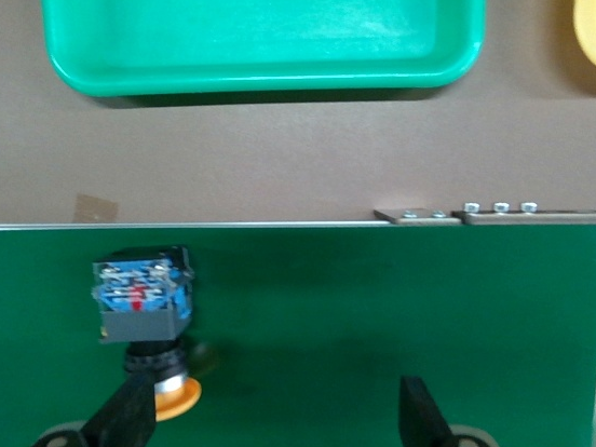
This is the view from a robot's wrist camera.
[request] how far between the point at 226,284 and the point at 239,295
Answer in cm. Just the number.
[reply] 0.9
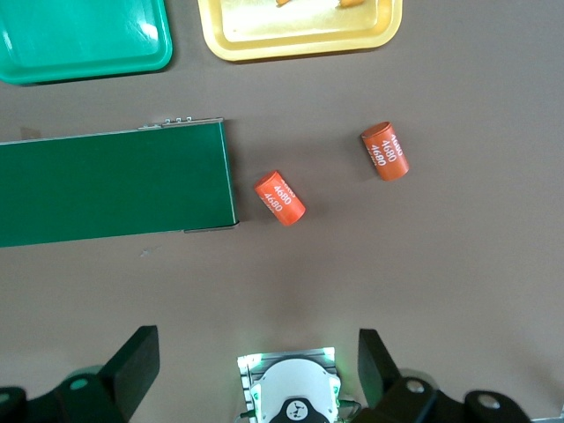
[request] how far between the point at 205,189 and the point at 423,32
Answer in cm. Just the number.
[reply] 38.3
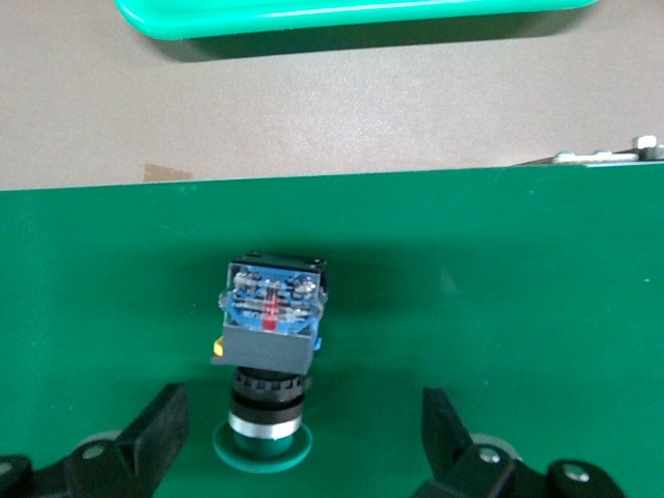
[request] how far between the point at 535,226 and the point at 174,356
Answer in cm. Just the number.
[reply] 16.1
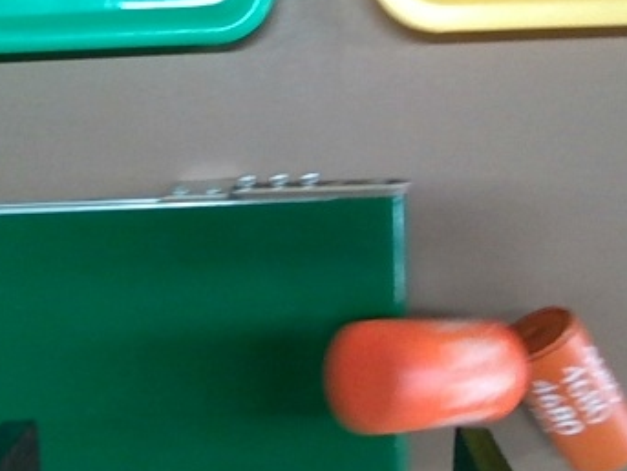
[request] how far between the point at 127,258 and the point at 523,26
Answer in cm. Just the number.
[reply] 22.5
